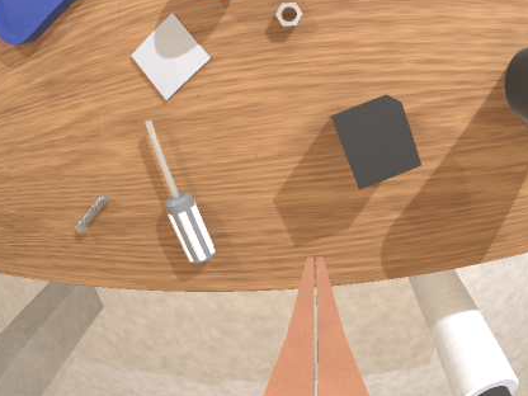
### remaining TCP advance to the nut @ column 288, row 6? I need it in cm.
12.5

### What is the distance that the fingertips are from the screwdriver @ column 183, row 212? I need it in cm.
14.9

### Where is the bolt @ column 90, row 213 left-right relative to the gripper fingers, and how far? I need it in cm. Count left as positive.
20.0

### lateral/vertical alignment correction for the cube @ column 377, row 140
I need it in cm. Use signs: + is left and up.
-3.8, 2.5

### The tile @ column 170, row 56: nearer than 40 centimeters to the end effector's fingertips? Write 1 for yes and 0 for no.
1

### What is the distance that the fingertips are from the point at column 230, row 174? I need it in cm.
14.6

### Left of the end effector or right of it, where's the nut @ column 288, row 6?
left

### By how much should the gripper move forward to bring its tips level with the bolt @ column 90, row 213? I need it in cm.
12.0

